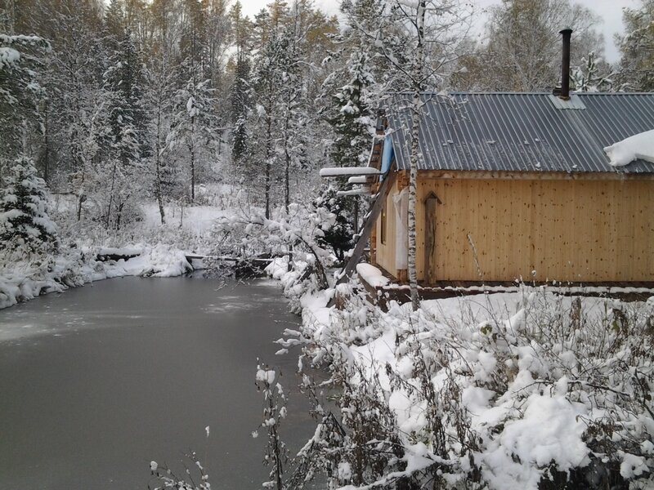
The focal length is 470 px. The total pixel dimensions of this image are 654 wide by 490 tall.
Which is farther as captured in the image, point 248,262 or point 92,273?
point 92,273

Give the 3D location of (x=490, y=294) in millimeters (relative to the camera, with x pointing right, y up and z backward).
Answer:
(3129, -949, -9094)

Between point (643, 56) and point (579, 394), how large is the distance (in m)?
25.3

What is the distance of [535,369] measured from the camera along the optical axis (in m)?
3.72

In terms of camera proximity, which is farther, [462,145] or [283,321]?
[283,321]

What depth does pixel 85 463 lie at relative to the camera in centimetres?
520

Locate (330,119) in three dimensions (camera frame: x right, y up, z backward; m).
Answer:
(0.15, 5.09, -19.23)

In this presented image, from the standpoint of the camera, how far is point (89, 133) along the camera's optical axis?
2706cm

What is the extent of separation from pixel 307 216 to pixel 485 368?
9229 mm

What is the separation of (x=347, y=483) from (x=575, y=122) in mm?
9603

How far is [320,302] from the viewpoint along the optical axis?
1207cm

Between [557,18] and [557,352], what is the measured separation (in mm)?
22662

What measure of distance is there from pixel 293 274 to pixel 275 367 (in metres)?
8.12

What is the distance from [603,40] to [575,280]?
25.1m

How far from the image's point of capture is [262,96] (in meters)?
25.8

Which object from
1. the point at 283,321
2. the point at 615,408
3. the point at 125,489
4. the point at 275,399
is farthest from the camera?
the point at 283,321

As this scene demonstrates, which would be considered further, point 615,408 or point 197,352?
point 197,352

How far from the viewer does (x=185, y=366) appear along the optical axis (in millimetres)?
8648

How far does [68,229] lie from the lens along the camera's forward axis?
841 inches

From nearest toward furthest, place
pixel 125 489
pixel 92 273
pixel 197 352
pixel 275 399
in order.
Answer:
pixel 125 489 → pixel 275 399 → pixel 197 352 → pixel 92 273

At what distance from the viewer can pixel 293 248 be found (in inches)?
537

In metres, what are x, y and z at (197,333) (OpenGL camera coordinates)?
(-3.02, -2.06, -11.03)

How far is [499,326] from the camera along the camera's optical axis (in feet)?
13.3
